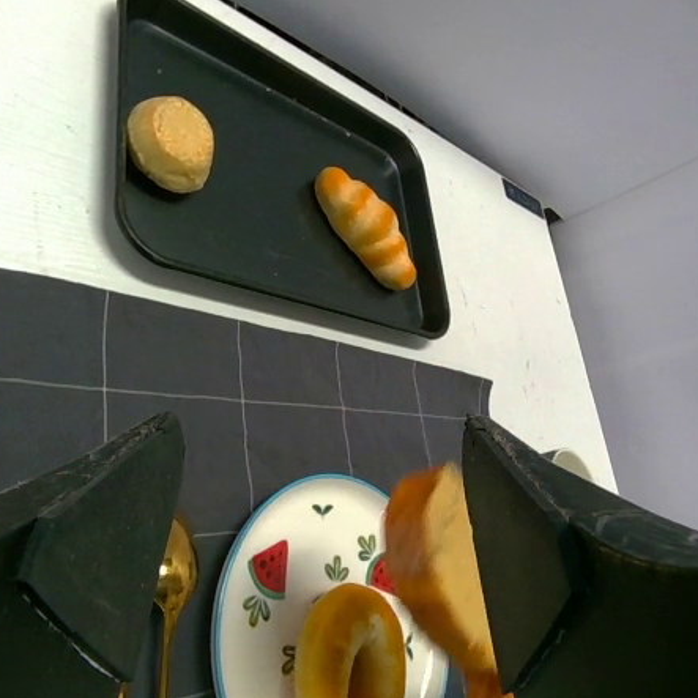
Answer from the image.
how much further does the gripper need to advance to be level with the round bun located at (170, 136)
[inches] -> 11.6 in
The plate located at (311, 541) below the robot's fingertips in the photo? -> yes
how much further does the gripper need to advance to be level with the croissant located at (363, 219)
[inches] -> 14.2 in
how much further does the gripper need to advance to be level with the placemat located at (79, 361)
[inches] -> 5.6 in
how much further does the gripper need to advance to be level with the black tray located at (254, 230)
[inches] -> 12.1 in
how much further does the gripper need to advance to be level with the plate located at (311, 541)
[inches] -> 3.6 in
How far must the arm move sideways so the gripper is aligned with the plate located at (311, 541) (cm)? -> left: 1.7 cm
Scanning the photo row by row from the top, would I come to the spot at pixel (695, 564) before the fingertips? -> no
